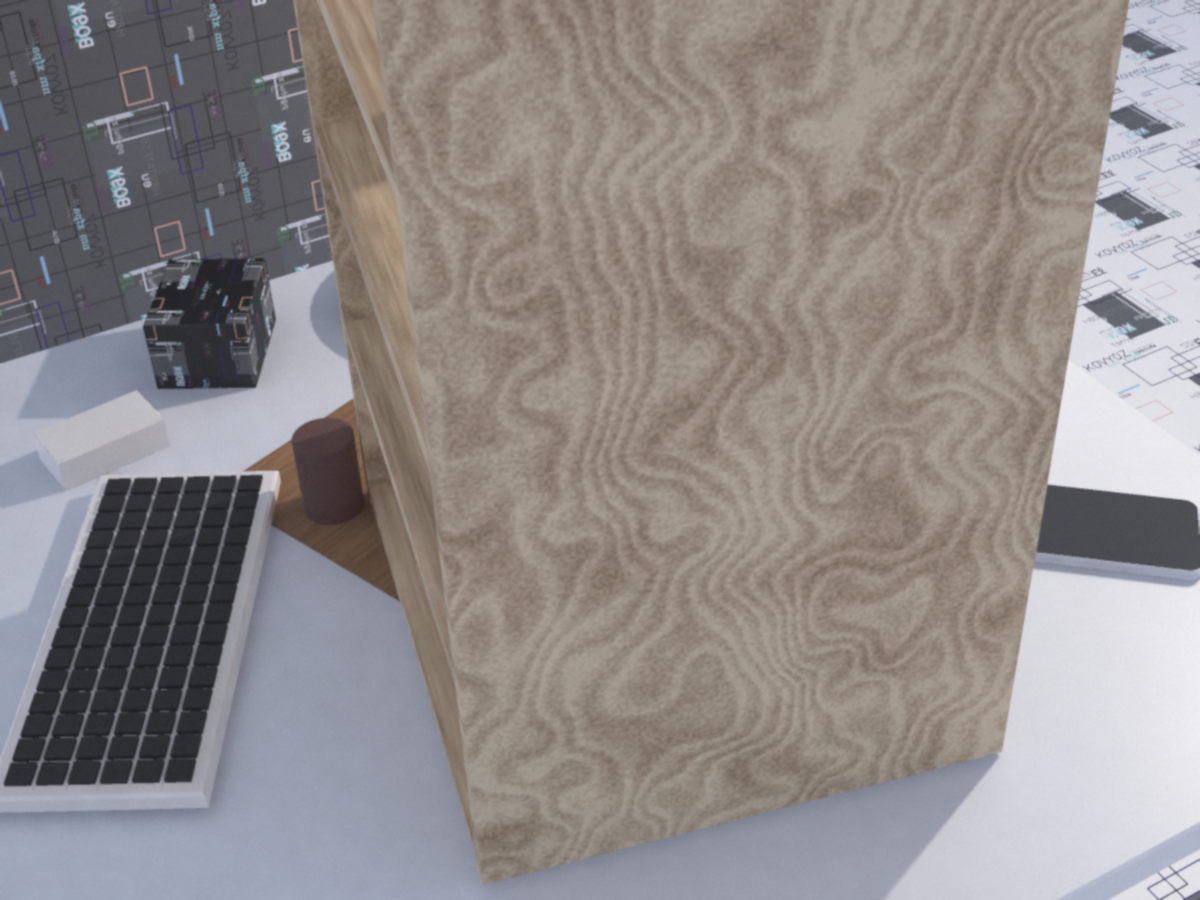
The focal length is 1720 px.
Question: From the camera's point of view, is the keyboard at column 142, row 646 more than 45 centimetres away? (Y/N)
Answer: Y

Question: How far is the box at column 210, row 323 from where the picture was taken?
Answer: 131.2 centimetres

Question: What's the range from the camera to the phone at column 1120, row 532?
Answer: 117.3 centimetres

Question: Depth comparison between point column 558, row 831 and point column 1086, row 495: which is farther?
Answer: point column 1086, row 495

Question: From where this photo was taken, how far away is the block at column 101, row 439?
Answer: 126.1 centimetres

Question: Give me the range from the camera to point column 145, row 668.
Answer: 108.6 centimetres

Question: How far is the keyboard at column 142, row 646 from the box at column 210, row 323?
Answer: 30.3 centimetres

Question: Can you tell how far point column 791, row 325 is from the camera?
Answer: 78.9 centimetres

